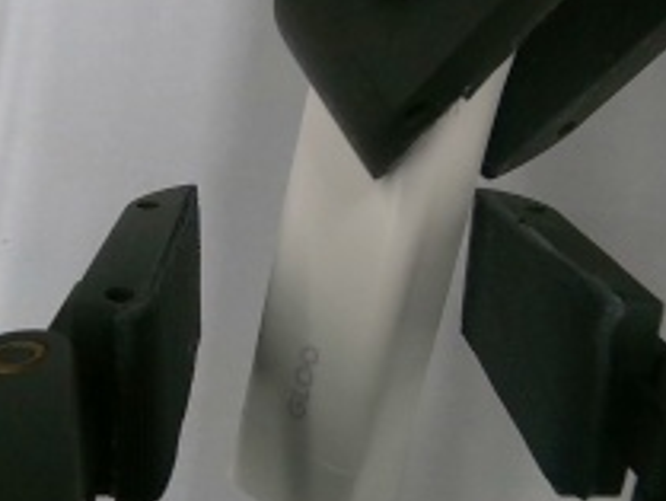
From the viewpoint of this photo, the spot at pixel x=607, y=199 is 16 cm away.
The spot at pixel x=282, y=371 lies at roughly 9 cm from the camera.
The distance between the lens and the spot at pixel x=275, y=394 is 9 cm.
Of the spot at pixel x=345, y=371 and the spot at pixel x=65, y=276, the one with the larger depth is the spot at pixel x=65, y=276.
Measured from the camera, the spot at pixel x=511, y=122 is 9 cm away.
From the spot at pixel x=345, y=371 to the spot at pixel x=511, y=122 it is 4 cm.
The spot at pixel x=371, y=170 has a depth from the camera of 8 cm.
